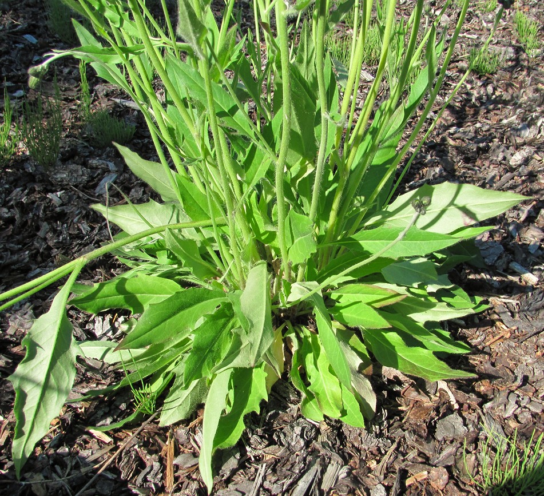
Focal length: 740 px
### Does the green stem at pixel x=224, y=171 fall at a range of less than 300 mm from the camera? Return a boolean.
False

### Does the small stone at pixel x=451, y=427 fall at a range of less than 500 mm from the camera? Return a boolean.
False

### Does the lance-shaped leaf at pixel x=43, y=377 fall at a range of less than 400 mm from the camera? Return a boolean.
False

